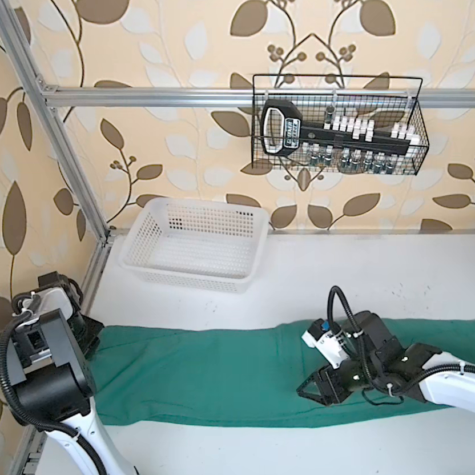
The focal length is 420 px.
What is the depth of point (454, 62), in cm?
89.1
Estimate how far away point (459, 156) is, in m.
1.075
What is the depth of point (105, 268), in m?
1.165
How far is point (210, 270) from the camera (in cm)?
114.8
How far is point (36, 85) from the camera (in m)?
0.903
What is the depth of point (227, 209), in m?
1.166
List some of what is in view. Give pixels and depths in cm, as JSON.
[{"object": "white plastic mesh basket", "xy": [215, 246], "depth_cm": 119.2}, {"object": "black handled tool", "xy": [284, 133], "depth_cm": 87.0}]
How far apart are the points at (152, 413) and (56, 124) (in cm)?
69.8
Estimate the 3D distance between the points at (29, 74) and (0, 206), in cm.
28.8
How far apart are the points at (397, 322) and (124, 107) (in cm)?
81.9
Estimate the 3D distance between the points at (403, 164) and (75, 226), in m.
0.865
